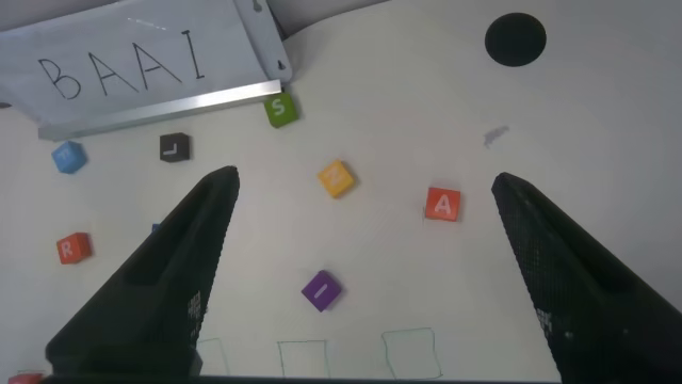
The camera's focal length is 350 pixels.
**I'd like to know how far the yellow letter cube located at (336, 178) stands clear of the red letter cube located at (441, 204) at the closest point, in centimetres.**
Around 7.4 cm

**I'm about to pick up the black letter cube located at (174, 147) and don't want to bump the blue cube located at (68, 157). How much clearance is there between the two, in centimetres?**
Around 11.7 cm

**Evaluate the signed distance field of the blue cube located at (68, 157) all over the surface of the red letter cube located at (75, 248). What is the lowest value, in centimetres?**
Around 8.0 cm

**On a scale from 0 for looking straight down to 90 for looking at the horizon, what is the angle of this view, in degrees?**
Around 13°

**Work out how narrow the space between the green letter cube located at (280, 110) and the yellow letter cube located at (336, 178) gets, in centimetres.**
Around 6.8 cm

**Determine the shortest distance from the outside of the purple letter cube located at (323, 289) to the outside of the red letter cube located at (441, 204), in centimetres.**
Around 11.1 cm

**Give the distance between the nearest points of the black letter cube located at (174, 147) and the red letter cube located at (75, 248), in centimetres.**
Around 13.8 cm

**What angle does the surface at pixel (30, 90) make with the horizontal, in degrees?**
Around 61°

